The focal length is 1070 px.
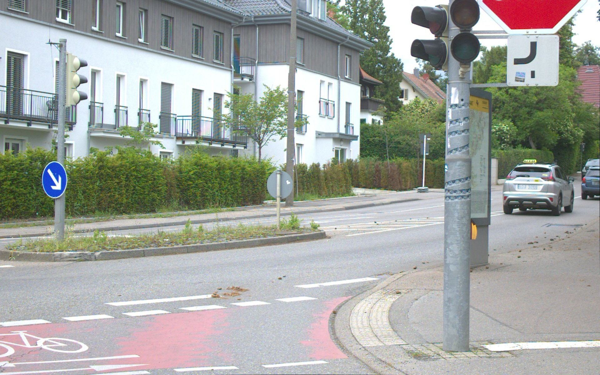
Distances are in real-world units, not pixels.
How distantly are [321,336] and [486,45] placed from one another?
3147 millimetres

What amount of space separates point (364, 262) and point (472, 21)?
9.22 m

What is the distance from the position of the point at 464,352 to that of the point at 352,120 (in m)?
58.5

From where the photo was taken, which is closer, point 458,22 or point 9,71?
point 458,22

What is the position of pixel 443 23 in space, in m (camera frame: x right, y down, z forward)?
(1.23, -1.34, 9.01)

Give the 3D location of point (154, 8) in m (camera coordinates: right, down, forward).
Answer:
(-6.24, -7.54, 46.48)

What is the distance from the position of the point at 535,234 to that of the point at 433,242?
4136 mm

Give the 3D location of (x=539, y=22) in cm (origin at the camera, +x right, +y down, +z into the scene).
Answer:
(198, -131, 879)

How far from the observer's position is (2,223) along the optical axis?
29.2 m

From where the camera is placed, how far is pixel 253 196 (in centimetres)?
3936

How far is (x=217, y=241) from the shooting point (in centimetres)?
1931

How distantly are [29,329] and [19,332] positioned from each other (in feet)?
0.55

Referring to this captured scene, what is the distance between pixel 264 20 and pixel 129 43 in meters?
16.1

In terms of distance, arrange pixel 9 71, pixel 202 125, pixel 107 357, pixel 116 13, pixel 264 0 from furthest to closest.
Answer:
pixel 264 0
pixel 202 125
pixel 116 13
pixel 9 71
pixel 107 357

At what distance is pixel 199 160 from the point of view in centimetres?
4129

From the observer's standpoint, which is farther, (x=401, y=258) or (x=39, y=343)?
(x=401, y=258)

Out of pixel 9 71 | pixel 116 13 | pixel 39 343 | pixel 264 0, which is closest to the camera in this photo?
pixel 39 343

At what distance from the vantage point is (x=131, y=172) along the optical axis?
33.4 metres

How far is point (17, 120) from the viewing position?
3631 cm

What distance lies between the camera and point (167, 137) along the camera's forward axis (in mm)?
46123

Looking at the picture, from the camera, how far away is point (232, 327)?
34.4 feet

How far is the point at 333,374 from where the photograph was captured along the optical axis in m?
8.23
